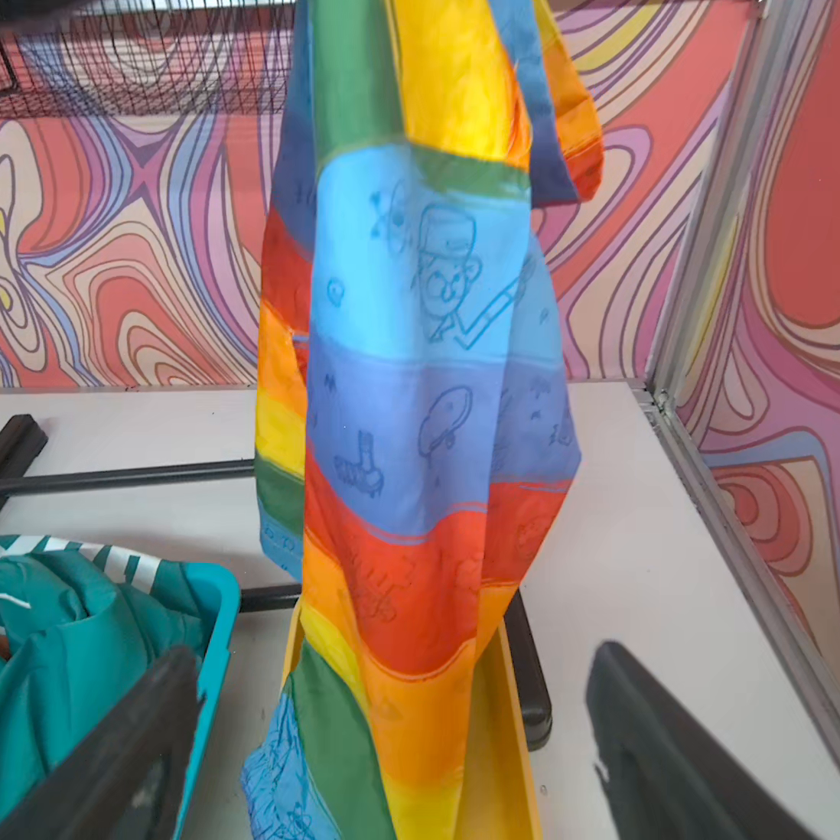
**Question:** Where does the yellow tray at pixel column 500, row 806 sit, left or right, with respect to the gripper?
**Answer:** right

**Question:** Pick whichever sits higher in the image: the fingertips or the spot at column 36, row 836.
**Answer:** the fingertips

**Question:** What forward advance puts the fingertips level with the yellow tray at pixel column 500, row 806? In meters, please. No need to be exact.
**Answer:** 0.13

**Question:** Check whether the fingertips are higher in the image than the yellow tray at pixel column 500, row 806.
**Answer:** yes

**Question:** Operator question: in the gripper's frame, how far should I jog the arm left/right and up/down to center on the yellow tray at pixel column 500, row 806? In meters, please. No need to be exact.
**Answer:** 0.07 to the right; 0.31 down

